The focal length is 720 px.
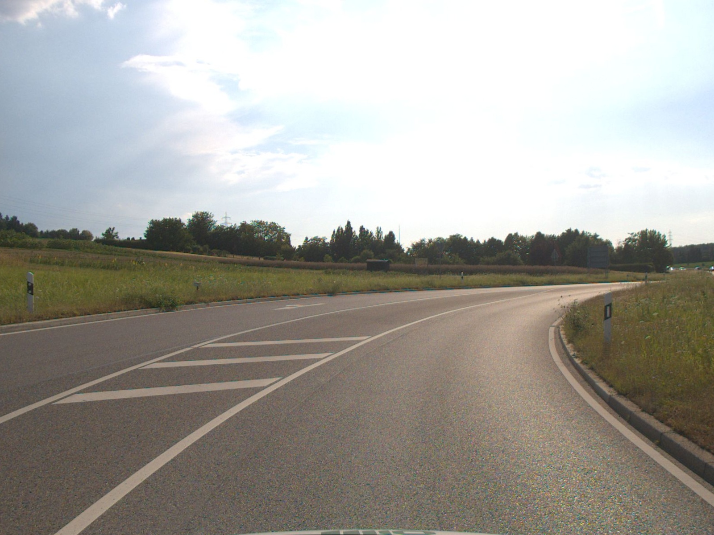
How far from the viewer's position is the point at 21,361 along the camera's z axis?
34.1 ft

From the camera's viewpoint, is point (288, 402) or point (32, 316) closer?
point (288, 402)

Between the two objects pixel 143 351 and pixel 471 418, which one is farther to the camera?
pixel 143 351

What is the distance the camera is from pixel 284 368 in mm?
10678

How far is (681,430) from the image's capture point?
6.77 metres

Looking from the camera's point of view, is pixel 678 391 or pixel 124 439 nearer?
pixel 124 439

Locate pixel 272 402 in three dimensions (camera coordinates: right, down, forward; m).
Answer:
(-0.93, 1.42, 7.93)

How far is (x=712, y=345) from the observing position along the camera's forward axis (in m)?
9.74

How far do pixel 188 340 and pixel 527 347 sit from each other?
661 cm

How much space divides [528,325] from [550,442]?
13567 millimetres

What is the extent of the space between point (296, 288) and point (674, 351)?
24.6 meters

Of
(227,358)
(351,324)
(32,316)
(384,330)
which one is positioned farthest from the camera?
(351,324)

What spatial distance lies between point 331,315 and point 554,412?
1368cm

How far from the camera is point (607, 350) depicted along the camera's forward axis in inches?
456

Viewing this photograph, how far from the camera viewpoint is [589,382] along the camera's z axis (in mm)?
10169

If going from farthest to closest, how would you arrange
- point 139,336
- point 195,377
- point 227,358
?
point 139,336, point 227,358, point 195,377

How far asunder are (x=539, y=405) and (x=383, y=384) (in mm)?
2081

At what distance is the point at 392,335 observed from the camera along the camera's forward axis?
16.2 metres

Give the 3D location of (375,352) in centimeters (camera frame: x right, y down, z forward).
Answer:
(32, 146, 1297)

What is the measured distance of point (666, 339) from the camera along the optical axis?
11.9 metres

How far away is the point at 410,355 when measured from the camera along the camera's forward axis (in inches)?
501

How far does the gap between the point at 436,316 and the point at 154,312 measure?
8420 millimetres

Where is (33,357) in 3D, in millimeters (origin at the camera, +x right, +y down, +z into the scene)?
(-4901, 1307, 10821)
